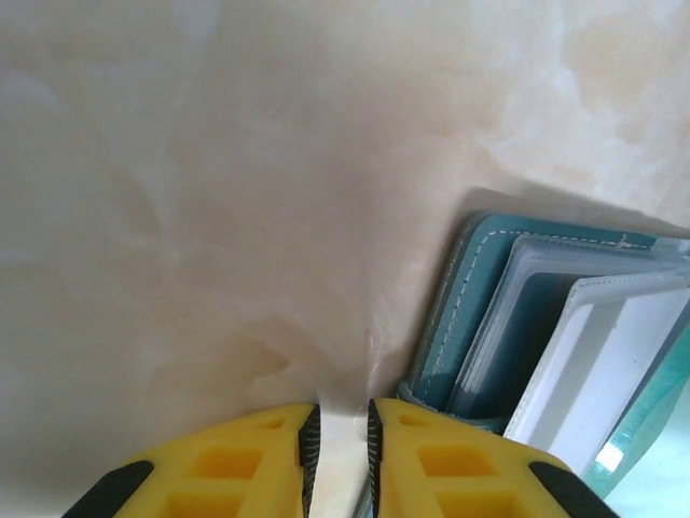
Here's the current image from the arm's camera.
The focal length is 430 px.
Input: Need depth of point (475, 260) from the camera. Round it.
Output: 0.08 meters or so.
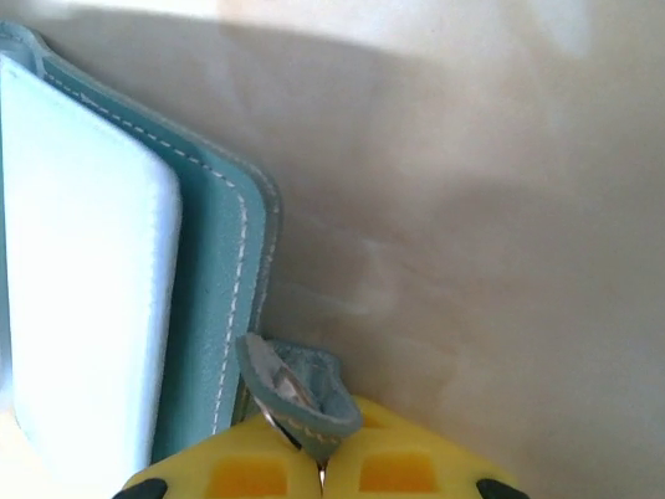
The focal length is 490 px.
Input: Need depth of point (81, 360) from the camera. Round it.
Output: 0.09 meters or so.
